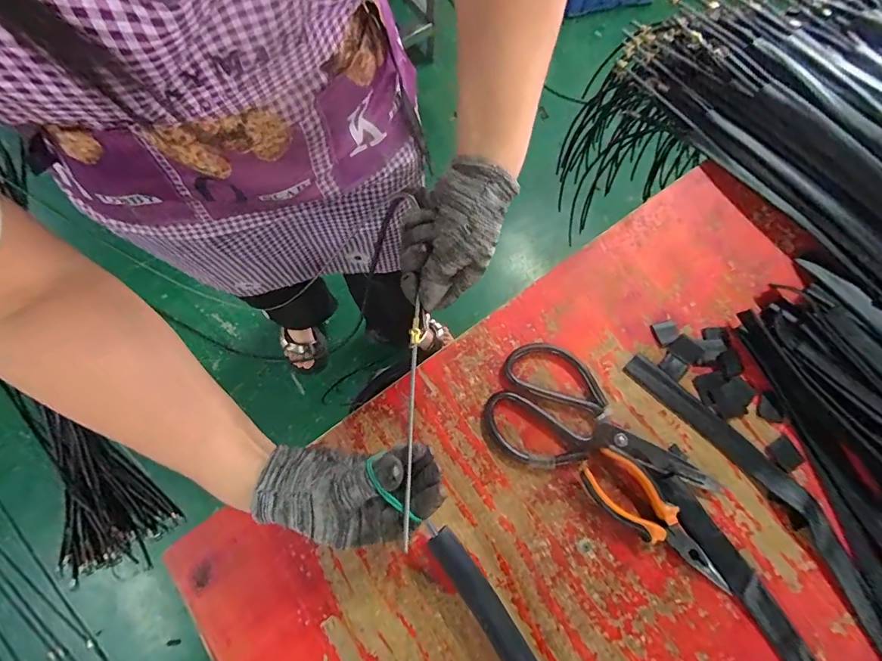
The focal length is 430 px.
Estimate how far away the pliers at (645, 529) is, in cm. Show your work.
Edge pixels: (581, 463), (731, 592)
Real size across the view: about 18.0 cm
Apparent size = sqrt((731 - 581)^2 + (592 - 463)^2) = 198 px
Depth = focal length * real size / apparent size = 430 * 18.0 / 198 = 39.1 cm
